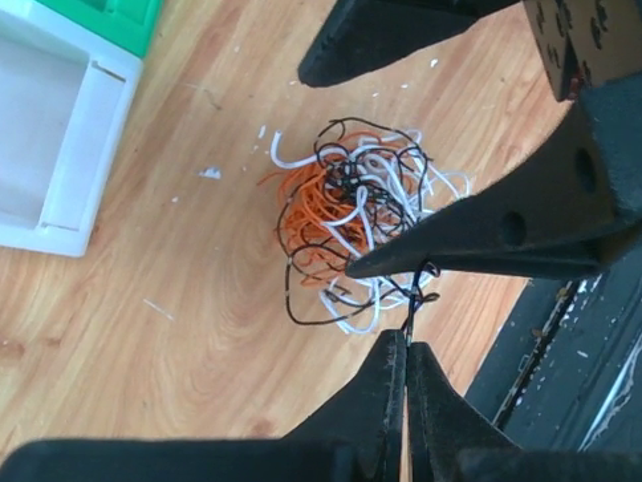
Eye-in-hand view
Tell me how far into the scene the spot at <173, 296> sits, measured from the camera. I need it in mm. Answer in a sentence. Looking through the camera, the spot at <173, 296> is about 386 millimeters away.
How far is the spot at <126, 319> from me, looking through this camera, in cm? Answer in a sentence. The distance between the lens and the spot at <126, 319> is 38.5 centimeters.
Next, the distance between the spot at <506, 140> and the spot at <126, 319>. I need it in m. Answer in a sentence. The real-world distance between the spot at <506, 140> and the spot at <126, 319> is approximately 0.282 meters.
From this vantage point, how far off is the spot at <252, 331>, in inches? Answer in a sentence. The camera is separated from the spot at <252, 331> by 15.3 inches.
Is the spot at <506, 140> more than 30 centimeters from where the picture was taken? Yes
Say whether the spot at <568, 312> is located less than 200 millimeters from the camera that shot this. No
